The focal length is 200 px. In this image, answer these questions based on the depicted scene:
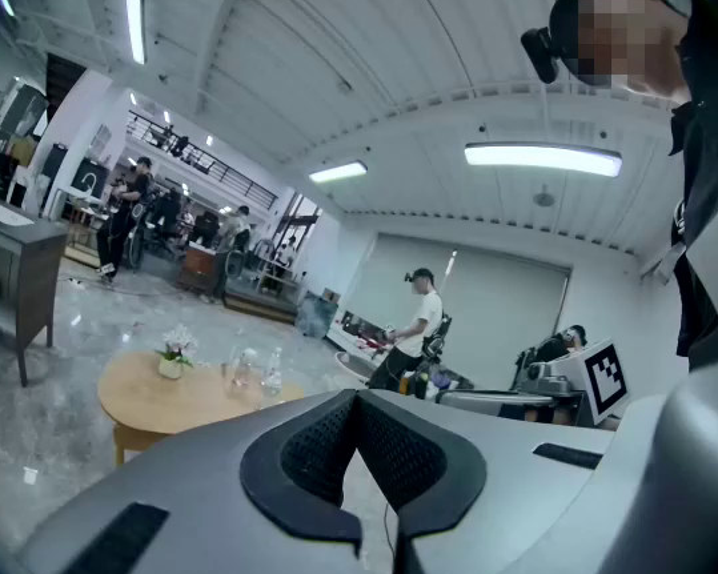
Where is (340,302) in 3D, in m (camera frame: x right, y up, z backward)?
(-0.380, -0.327, -4.100)

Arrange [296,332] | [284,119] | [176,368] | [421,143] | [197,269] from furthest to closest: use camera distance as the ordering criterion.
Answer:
[296,332] > [197,269] > [284,119] > [421,143] > [176,368]

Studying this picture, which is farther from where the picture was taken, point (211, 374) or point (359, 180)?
point (359, 180)

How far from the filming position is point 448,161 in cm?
195.3

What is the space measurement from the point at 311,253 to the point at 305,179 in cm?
190.8

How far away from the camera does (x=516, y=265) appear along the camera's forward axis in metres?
2.542

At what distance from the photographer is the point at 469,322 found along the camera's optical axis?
9.009 feet

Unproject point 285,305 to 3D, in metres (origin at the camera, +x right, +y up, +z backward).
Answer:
(-1.511, -0.384, -4.001)

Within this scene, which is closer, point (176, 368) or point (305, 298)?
point (176, 368)

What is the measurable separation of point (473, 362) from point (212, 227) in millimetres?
4970

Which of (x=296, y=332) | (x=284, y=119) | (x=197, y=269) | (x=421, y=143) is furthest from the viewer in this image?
(x=296, y=332)

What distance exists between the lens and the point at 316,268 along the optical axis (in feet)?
15.907

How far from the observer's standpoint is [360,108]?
67.04 inches

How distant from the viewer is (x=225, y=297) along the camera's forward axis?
307.4cm

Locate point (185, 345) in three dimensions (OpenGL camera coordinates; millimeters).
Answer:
(-715, -241, -658)

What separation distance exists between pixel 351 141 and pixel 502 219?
2250 mm

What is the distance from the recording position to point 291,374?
2.062 meters

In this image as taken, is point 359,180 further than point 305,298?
No

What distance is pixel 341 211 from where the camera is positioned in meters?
4.657

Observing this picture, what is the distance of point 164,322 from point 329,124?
2.957 m

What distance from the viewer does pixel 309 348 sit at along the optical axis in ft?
10.352

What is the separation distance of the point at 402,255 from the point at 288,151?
275.7 centimetres

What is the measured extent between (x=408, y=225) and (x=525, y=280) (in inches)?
84.53
